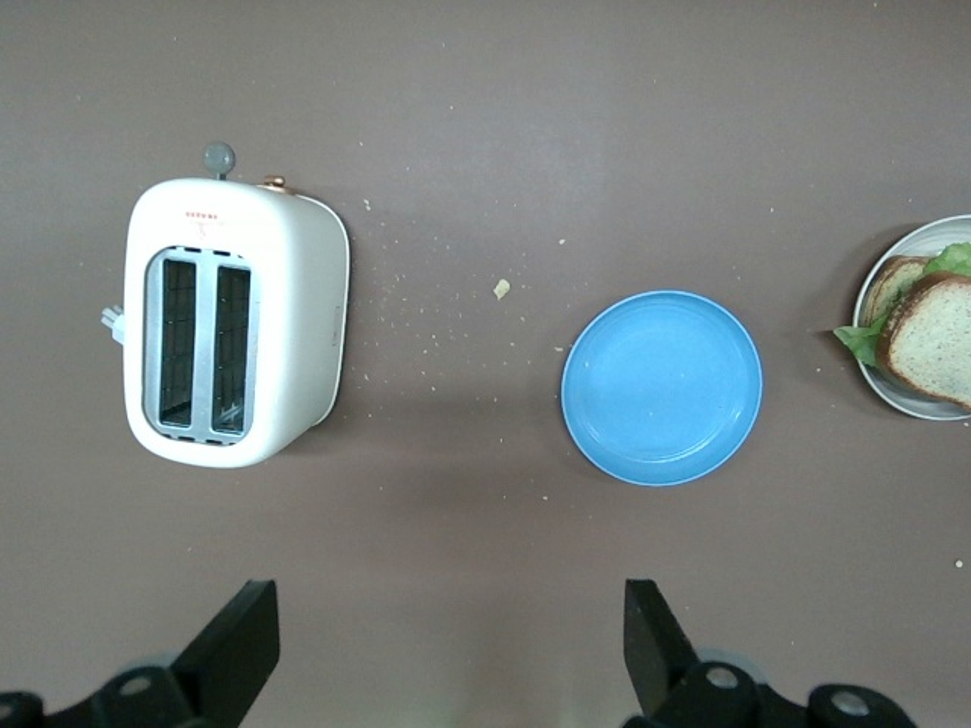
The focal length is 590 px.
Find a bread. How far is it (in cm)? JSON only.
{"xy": [926, 337], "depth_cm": 52.1}
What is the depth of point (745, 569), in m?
0.640
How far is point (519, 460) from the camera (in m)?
0.625
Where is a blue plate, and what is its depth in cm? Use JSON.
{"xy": [662, 375], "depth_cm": 59.8}
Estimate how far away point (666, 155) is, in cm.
56.4
